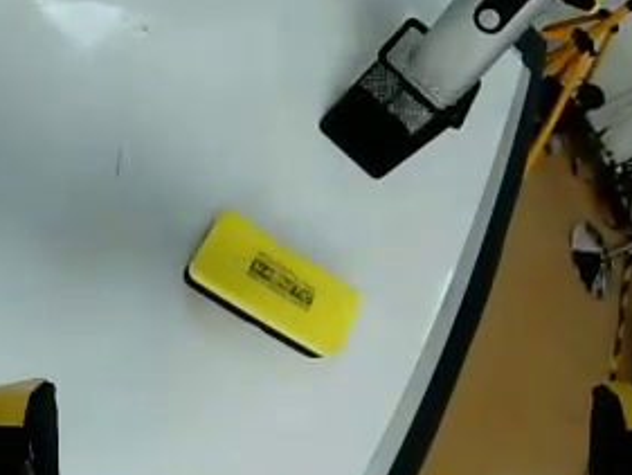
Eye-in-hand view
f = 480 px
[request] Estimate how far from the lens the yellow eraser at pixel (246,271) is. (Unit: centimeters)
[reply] 27.8
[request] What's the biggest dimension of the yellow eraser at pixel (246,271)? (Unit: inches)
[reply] 4.1
